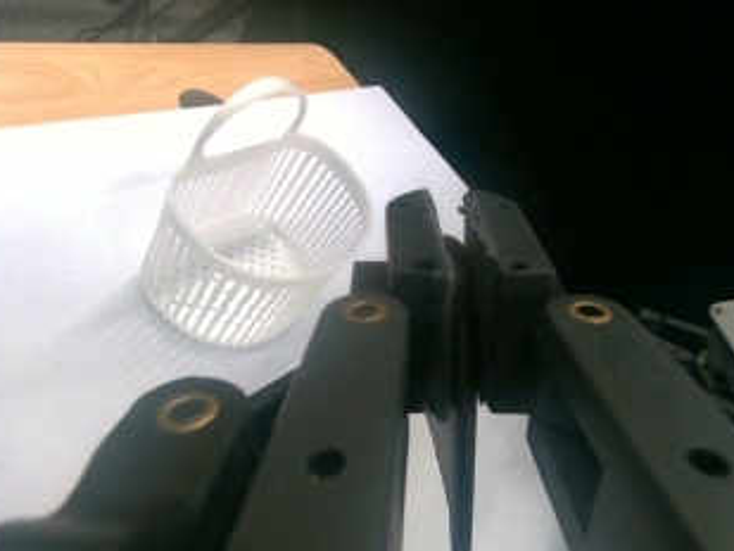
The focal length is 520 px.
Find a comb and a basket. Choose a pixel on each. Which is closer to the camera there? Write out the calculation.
Comb: at (454, 464), depth ~ 10.5 cm
Basket: at (255, 238), depth ~ 39.7 cm
Comparison: 10.5 < 39.7
Closer: comb
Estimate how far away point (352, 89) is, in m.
0.617
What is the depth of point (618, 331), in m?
0.075
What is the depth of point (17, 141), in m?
0.330
